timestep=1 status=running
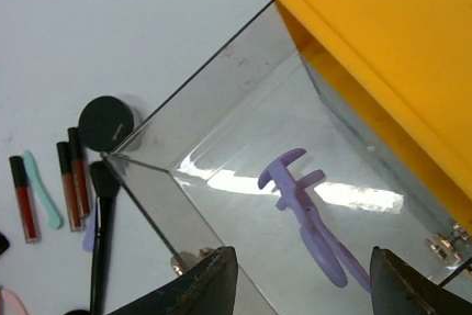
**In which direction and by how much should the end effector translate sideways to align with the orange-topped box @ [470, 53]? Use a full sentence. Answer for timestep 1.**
Measured sideways from the fingers, the position of the orange-topped box @ [470, 53] is 0.073 m to the right.

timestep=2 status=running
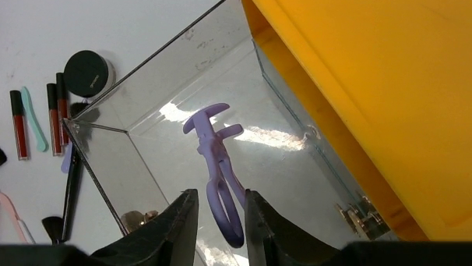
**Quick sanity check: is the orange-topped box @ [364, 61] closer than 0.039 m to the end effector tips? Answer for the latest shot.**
nope

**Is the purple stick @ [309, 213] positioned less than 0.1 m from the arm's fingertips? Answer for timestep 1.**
nope

